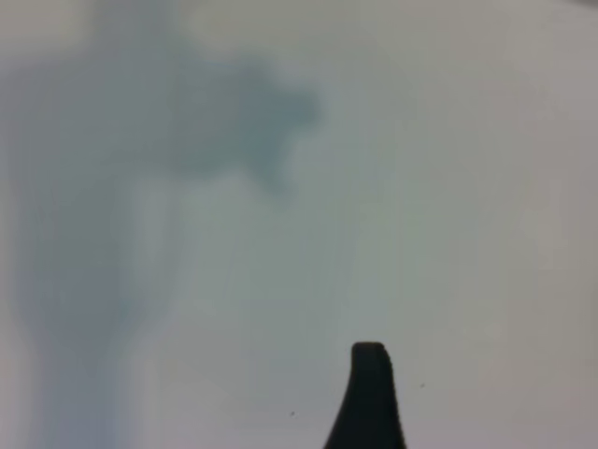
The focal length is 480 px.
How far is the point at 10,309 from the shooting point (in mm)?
271

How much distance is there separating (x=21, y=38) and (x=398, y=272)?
0.27 metres

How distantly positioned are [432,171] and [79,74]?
225mm

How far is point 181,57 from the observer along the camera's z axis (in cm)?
30.2

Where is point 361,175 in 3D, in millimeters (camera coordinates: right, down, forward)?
(36, -23, 305)

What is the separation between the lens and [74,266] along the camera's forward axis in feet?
0.91

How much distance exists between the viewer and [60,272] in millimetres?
276

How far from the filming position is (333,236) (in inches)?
11.79

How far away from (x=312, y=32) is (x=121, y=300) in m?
0.20

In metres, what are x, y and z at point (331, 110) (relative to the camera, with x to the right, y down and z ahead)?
(0.017, -0.065, 0.311)

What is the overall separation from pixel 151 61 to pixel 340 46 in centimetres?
12.0

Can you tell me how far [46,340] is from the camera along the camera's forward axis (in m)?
0.27

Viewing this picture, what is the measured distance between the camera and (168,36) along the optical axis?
30.2cm

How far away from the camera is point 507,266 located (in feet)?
1.04

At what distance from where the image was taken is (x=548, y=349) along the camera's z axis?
0.32 metres

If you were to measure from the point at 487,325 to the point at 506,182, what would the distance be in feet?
0.31

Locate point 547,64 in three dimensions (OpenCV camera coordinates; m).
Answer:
(0.164, -0.100, 0.329)

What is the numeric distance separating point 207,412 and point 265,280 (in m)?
0.08
